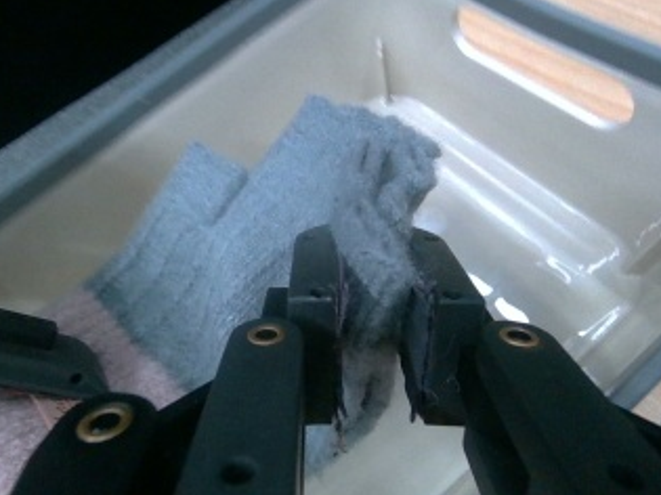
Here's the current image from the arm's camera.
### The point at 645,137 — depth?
16.1cm

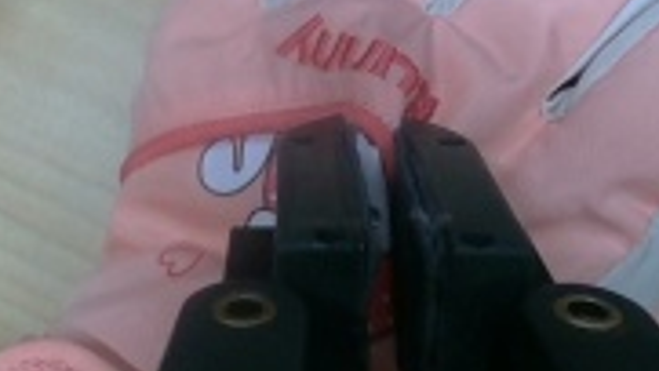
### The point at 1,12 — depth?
23.7cm

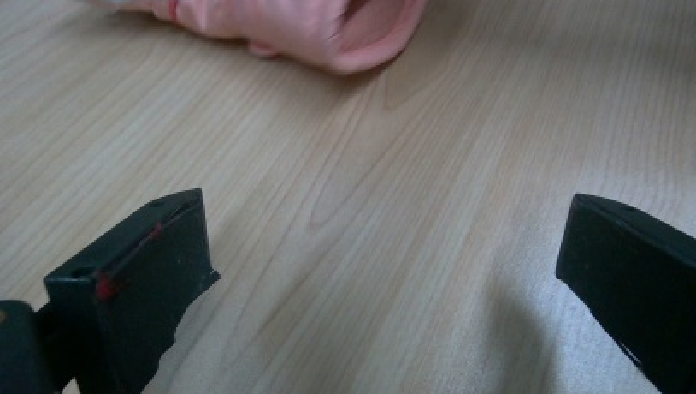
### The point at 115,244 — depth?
6.5cm

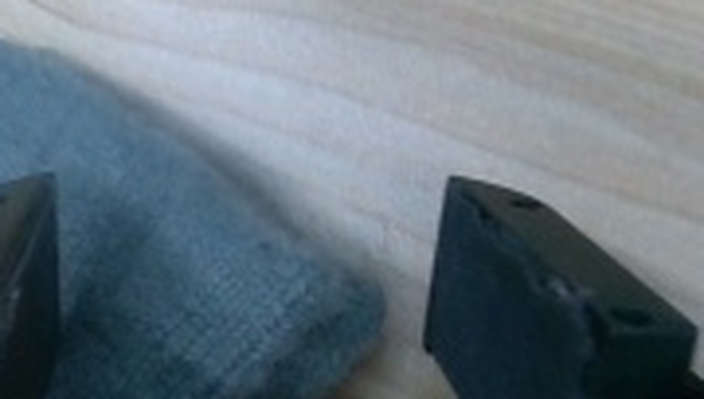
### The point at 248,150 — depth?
13.2cm

